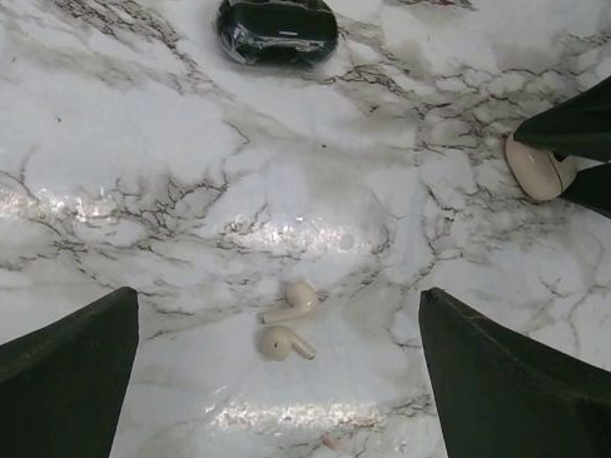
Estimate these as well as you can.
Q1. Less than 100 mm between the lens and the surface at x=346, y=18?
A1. No.

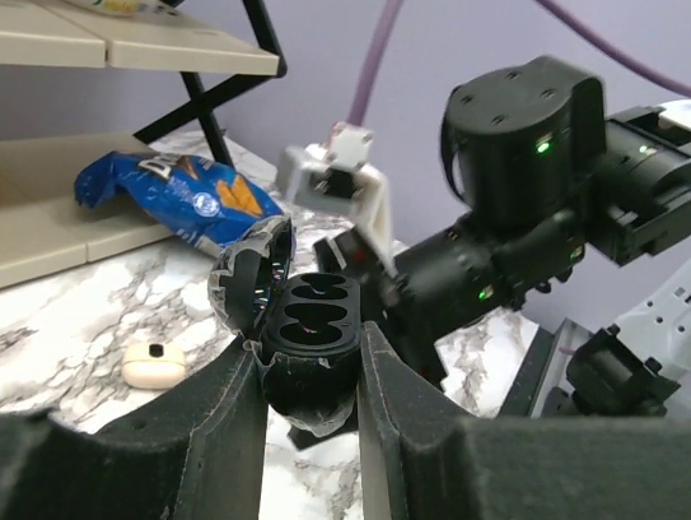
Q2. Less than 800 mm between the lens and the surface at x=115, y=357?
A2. Yes.

